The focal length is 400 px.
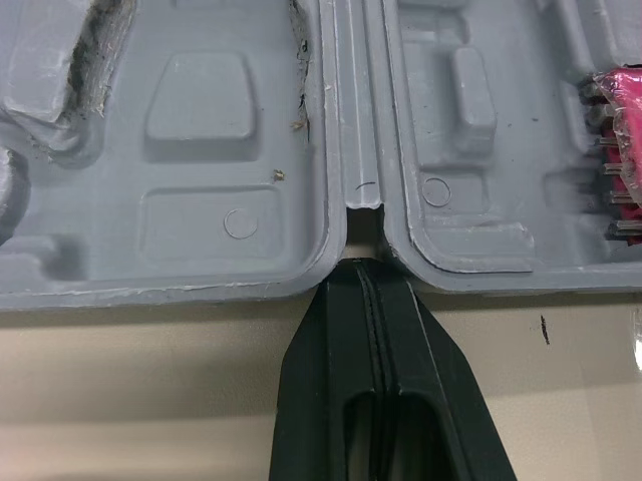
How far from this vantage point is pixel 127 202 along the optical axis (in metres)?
0.093

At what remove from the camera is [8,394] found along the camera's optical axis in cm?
8.4

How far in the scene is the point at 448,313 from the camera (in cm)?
9.8

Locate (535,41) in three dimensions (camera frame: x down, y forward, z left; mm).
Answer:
(-59, 115, -62)

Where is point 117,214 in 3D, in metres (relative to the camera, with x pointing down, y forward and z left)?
(-0.007, 0.092, 0.048)

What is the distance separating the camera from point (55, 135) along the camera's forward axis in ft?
0.291

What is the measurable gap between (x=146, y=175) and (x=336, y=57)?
0.054m

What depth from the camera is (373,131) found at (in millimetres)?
89

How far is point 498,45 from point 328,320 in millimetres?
97

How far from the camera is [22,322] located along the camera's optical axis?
85mm

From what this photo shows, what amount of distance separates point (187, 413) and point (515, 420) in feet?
0.248

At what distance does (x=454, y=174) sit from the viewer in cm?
10.1

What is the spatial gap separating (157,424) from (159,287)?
32mm

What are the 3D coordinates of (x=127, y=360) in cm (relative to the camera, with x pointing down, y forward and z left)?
(2.6, 8.8, 4.4)

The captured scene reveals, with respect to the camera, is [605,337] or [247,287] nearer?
[247,287]

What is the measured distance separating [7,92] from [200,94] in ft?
0.149

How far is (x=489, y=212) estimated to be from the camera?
0.101 m

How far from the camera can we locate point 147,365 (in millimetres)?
88

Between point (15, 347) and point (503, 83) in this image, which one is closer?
point (15, 347)

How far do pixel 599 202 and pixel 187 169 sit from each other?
4.26 inches
